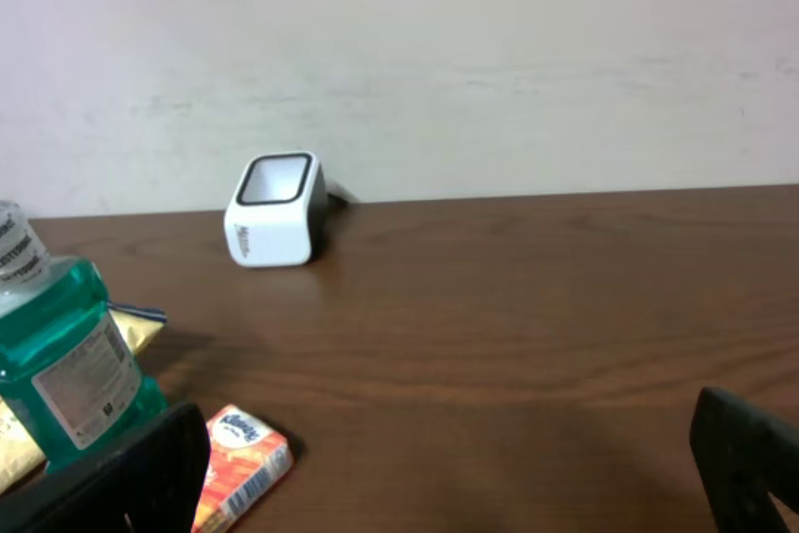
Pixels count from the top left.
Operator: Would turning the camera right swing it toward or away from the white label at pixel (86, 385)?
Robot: away from
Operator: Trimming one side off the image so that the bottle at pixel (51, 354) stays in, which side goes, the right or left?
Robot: right
